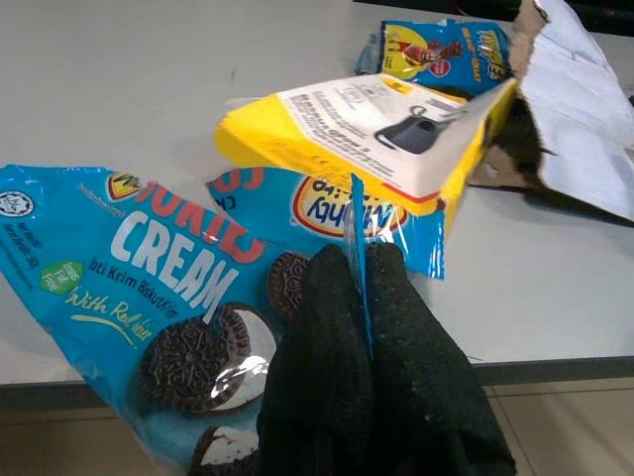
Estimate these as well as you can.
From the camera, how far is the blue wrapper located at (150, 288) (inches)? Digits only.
5.6
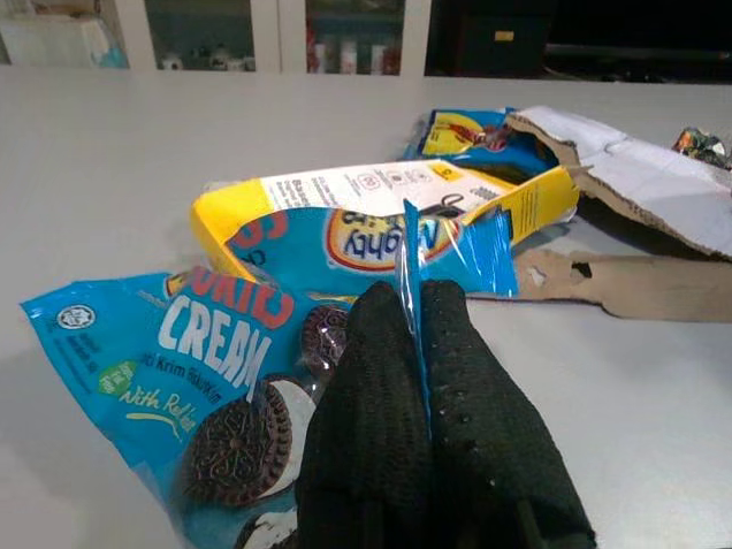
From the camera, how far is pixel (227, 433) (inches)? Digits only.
5.2
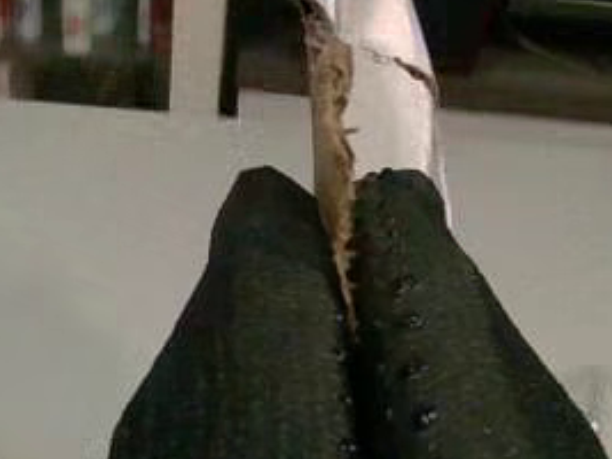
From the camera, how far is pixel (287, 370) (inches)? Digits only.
2.5
